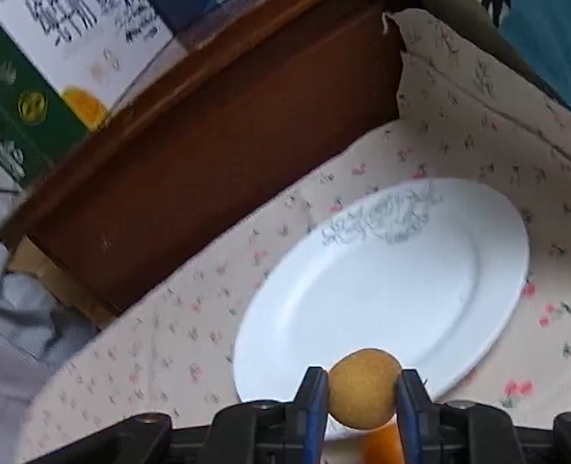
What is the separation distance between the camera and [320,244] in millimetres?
397

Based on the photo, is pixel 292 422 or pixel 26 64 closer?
pixel 292 422

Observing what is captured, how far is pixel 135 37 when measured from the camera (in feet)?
1.992

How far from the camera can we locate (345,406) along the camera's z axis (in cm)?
14.2

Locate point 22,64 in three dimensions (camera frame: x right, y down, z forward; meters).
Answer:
(-0.242, -0.151, 0.417)

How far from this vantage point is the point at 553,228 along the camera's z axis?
0.278 metres

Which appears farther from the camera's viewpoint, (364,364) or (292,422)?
(364,364)

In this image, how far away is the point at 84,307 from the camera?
0.750 meters

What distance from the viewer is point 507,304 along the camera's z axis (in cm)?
23.8

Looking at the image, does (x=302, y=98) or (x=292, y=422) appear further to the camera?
(x=302, y=98)

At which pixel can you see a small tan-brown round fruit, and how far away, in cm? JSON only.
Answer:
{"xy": [364, 395], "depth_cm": 14.1}

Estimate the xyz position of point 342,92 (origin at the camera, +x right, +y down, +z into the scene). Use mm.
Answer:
(50, -127, 463)

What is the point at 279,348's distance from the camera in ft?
1.118

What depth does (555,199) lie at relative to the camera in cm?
28.4

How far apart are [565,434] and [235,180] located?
452 mm

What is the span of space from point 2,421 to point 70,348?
0.555ft

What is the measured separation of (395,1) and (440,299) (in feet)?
0.895

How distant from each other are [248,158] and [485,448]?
0.439m
